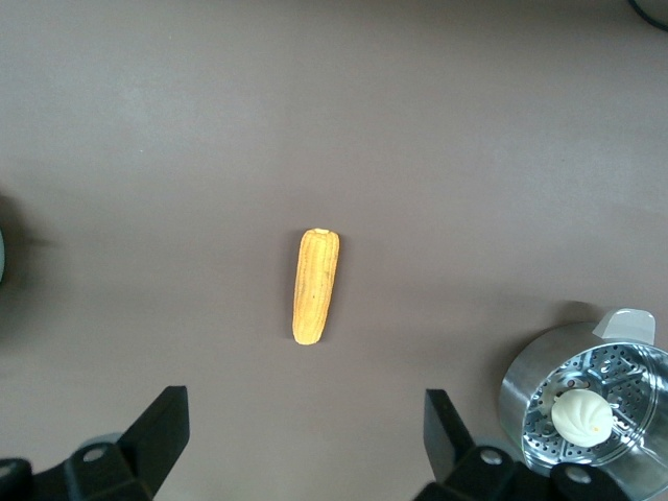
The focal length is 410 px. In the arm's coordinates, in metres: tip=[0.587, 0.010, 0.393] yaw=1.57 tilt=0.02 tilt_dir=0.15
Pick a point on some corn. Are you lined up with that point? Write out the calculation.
Corn: pixel (318, 249)
Going straight down, the gripper lands at: (324, 261)
Error right in the picture ≈ -0.006 m
Error up in the picture ≈ 0.015 m
Picture right, in the arm's axes = (cos(yaw), sin(yaw)) = (cos(1.57), sin(1.57)) = (0.001, 1.000)
Picture up, in the arm's axes = (-sin(yaw), cos(yaw)) = (-1.000, 0.001)
Move = error right × picture right + error up × picture up = -0.006 × (0.001, 1.000) + 0.015 × (-1.000, 0.001) = (-0.015, -0.006) m
Target = tip + move = (0.587, 0.010) + (-0.015, -0.006) = (0.572, 0.004) m
Length of the move = √((-0.015)² + (-0.006)²) = 0.016 m
Lined up (within 0.02 m)? 0.016 < 0.02, so yes
